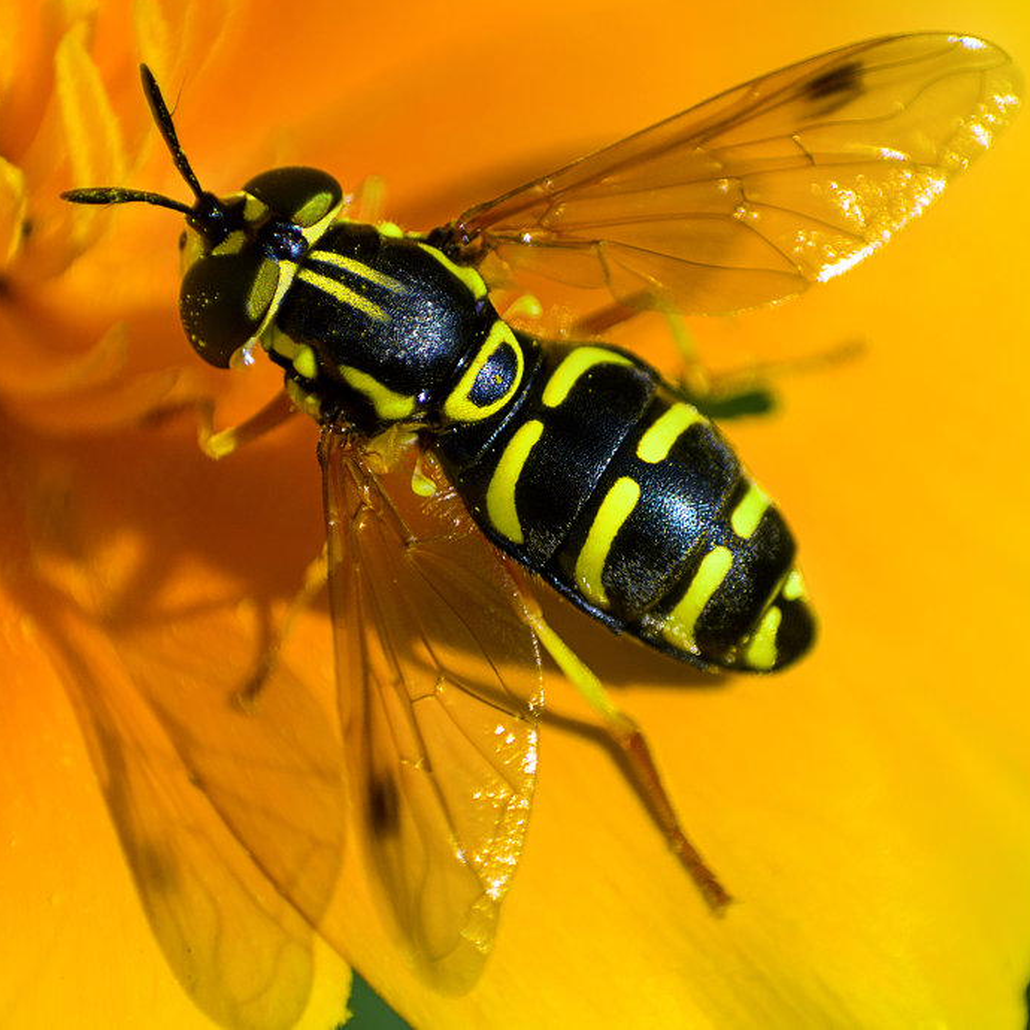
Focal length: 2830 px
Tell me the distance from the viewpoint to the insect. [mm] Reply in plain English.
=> Estimated at 48 mm.
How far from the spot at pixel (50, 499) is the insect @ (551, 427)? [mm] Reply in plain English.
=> 10 mm or so.
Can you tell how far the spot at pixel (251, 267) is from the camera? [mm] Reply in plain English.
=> Estimated at 48 mm.
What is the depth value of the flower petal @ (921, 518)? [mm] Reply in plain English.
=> About 51 mm.
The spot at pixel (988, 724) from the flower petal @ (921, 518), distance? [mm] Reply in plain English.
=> Somewhere around 4 mm.
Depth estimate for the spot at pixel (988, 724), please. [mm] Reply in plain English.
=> 51 mm, roughly.
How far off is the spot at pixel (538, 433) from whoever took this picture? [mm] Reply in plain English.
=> Around 48 mm.
